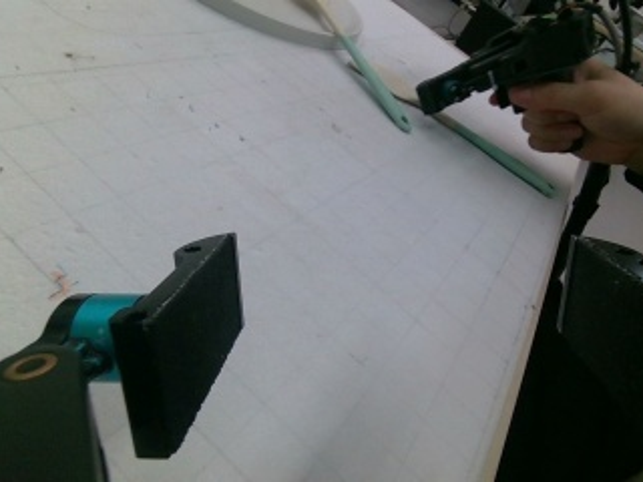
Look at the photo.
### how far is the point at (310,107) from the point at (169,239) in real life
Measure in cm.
15.7 cm

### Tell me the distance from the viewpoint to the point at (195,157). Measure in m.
0.211 m

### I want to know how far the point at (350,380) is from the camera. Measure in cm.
16.1 cm

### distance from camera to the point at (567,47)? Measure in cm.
29.7 cm

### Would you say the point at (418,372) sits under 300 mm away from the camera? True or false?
true

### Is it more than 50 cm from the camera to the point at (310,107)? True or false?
false

